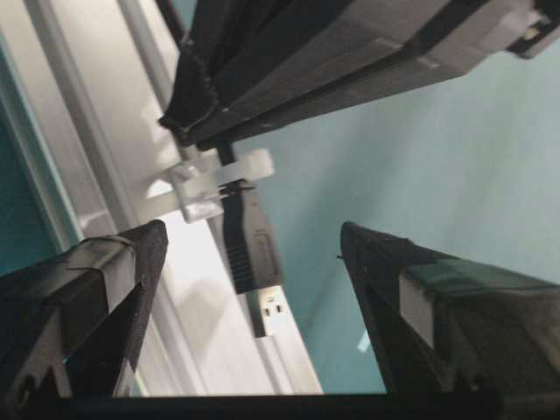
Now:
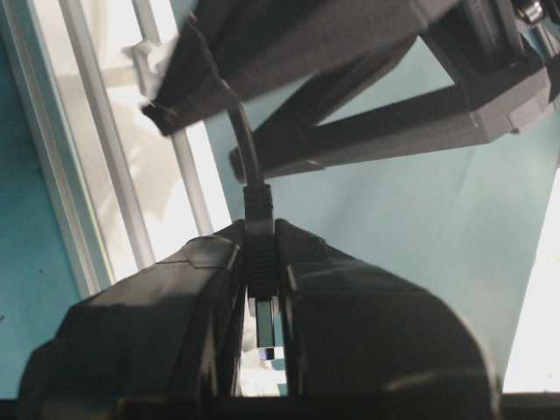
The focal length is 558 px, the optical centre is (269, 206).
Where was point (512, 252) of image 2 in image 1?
out of view
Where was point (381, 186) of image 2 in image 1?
[476, 248]
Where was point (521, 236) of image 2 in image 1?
out of view
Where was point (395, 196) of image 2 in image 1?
[494, 255]
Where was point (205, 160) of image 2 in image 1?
hidden
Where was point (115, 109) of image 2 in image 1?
hidden
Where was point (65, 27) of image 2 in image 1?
[85, 164]
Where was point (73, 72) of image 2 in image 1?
[100, 215]
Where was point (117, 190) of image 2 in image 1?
[164, 344]
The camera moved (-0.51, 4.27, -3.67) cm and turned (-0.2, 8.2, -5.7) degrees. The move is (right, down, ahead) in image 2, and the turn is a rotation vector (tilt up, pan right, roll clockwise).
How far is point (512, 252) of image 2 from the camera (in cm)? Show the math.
In image 1: out of view, so can't triangulate
Estimated depth ≈ 46.5 cm
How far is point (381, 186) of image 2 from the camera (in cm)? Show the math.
In image 1: (476, 248)
Lens distortion: small
Without the rotation = (476, 248) rotated by (0.2, -8.2, 5.7) degrees = (384, 260)
Disparity in y = 260 - 186 = 74 px
Pixels from centre = 260 - 206 = 54 px
Depth = (focal length * move down - pixels from centre * move ahead) / disparity = (558 * 4.27 - 54 * (-3.67)) / 74 = (2382.66 - (-198.18)) / 74 = 2580.84 / 74 = 34.9 cm
